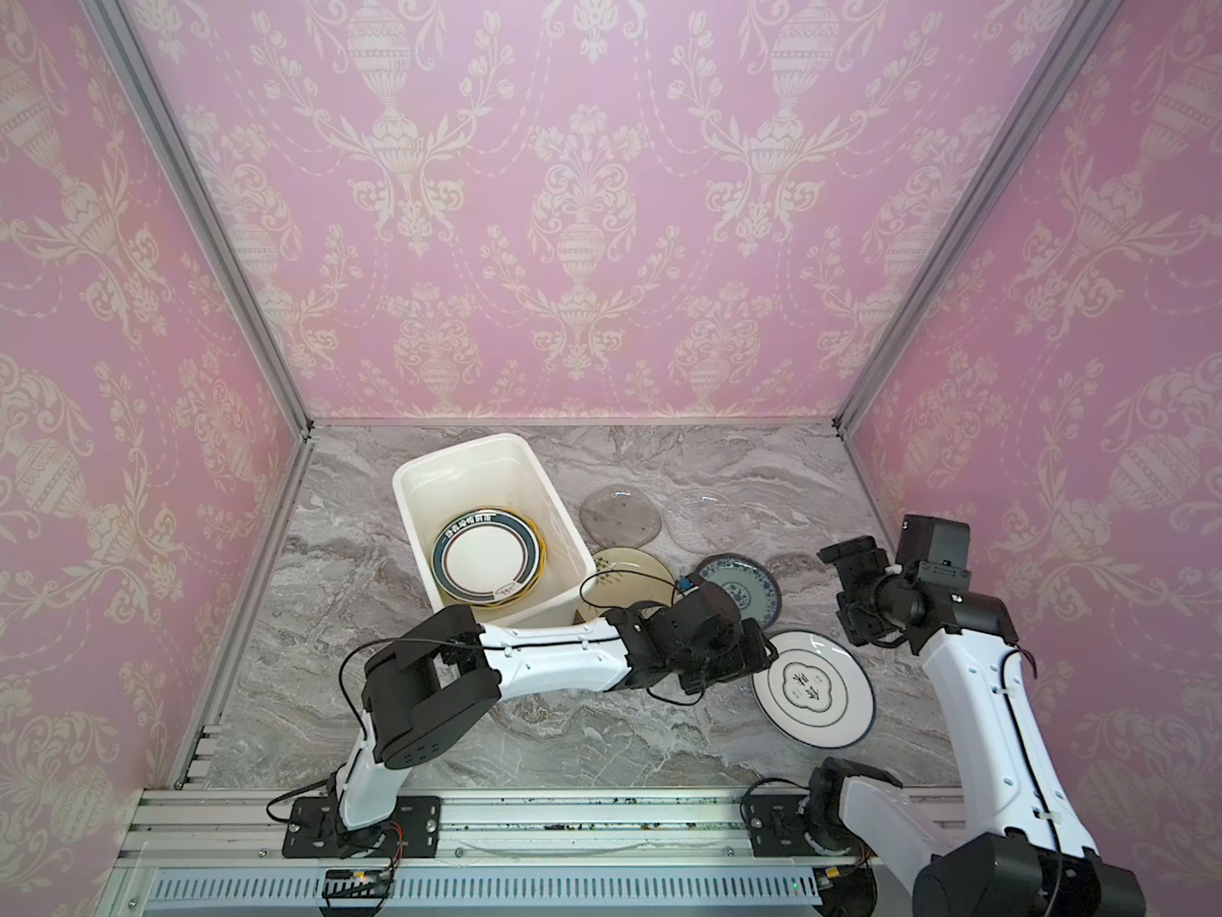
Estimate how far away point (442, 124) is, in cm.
82.0
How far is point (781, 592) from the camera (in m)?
0.97
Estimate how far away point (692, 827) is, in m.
0.77
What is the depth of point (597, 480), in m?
1.15
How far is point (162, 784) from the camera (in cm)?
82.9
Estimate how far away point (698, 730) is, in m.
0.84
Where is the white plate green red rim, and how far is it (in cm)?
(485, 556), 98.3 cm
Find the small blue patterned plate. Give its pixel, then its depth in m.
(759, 593), 0.974 m
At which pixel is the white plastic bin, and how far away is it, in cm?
(496, 539), 99.8 cm
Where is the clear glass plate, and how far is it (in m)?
(615, 515), 1.082 m
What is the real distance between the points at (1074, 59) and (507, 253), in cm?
79.3
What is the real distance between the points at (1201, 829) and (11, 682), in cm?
126.6
